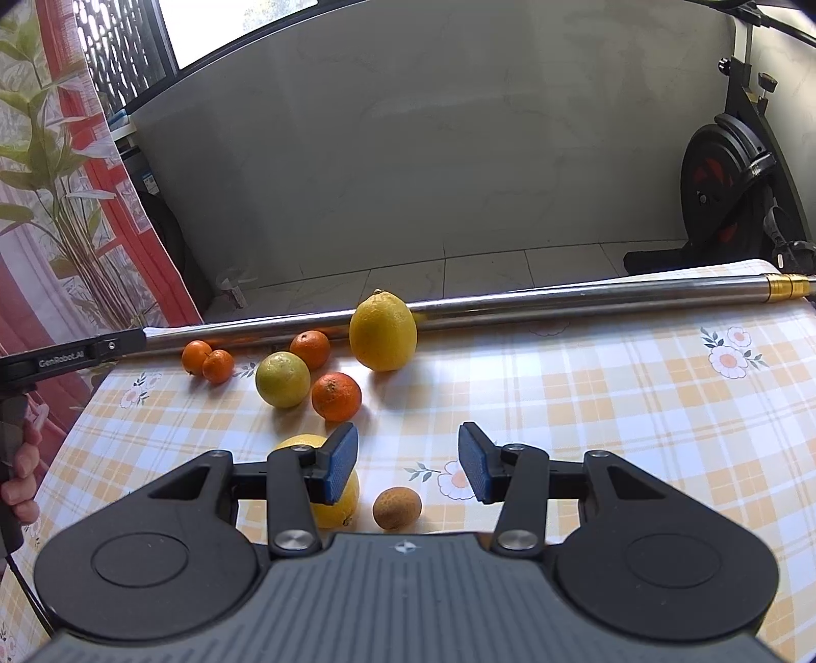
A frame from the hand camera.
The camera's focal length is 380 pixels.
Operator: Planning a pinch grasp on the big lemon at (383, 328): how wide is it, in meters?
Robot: About 0.058 m
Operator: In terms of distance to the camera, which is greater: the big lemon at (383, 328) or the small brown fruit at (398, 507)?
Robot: The big lemon
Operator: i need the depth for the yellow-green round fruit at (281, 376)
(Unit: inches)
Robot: About 11.7 in
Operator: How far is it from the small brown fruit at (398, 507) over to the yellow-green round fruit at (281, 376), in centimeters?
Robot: About 14.9 cm
